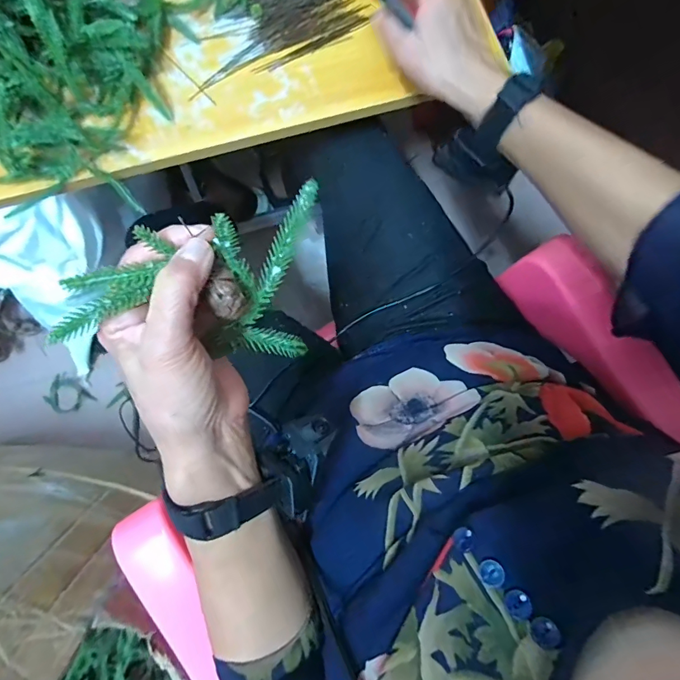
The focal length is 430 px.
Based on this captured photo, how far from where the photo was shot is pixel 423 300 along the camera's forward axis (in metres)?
0.47

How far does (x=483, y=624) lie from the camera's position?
0.21 m

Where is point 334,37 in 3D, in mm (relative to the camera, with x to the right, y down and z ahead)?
(-7, -323, 449)

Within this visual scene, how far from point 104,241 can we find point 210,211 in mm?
235

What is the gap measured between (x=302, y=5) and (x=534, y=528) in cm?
54.0

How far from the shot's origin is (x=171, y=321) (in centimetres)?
19.7

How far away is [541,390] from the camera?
1.081 ft

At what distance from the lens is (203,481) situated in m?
0.23

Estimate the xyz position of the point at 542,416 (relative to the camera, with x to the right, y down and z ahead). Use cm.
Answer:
(13.9, 5.2, 30.4)

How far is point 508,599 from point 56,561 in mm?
452

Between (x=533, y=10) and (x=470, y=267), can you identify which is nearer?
(x=470, y=267)

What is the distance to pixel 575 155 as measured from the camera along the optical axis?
0.32 m

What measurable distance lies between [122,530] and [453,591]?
0.28 m

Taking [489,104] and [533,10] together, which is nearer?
[489,104]

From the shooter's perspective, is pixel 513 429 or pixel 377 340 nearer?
pixel 513 429

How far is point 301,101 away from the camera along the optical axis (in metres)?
0.44

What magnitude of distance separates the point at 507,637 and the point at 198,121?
484 millimetres

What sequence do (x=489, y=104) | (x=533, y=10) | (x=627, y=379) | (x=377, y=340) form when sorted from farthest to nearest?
1. (x=533, y=10)
2. (x=377, y=340)
3. (x=627, y=379)
4. (x=489, y=104)

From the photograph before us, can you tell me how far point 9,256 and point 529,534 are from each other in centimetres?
82.1

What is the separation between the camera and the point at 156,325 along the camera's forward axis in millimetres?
199

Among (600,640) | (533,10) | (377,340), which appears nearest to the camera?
(600,640)

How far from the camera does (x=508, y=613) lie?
21.4cm

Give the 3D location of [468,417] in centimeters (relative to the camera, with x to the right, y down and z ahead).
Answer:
(9.1, 5.5, 31.3)
